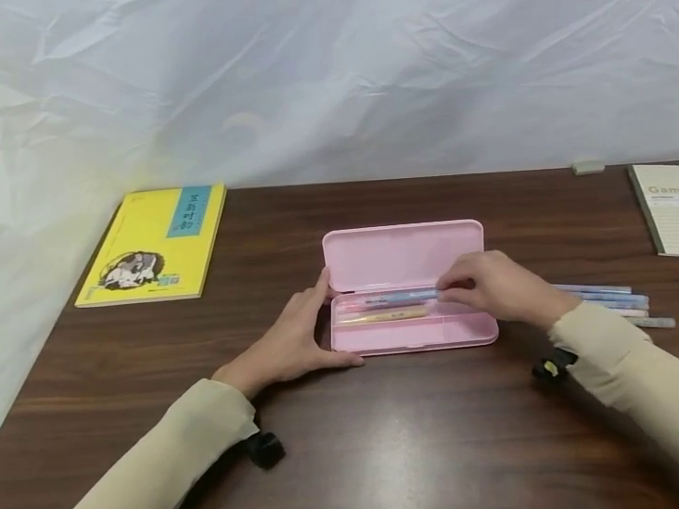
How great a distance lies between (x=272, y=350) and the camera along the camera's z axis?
0.477 m

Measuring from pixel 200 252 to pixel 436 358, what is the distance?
1.244ft

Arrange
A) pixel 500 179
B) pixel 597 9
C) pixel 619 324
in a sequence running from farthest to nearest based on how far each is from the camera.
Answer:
pixel 500 179 > pixel 597 9 > pixel 619 324

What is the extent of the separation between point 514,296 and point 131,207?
61.7 centimetres

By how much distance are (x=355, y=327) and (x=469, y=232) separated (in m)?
0.195

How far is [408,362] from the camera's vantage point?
507mm

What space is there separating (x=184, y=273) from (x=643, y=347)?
556 millimetres

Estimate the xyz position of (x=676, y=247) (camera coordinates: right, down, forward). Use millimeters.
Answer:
(460, -9, 539)

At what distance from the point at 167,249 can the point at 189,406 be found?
0.307 metres

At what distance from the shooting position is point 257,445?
441 millimetres

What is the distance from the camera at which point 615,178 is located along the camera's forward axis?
2.139ft

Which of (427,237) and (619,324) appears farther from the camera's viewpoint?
(427,237)

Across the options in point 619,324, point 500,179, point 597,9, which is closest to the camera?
point 619,324

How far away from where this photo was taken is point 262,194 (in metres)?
0.738

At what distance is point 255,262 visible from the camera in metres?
0.643

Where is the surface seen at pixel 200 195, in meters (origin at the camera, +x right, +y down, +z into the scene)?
(-0.228, -0.109, 0.739)

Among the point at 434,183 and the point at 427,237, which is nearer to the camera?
the point at 427,237

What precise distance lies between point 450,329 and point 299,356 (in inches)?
7.35

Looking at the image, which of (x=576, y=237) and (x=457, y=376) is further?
(x=576, y=237)

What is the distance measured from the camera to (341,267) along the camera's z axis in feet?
1.816

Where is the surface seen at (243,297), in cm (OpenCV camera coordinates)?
(-13.0, 6.5, 61.2)

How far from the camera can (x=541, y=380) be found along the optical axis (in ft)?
1.479

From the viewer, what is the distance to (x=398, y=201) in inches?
26.68
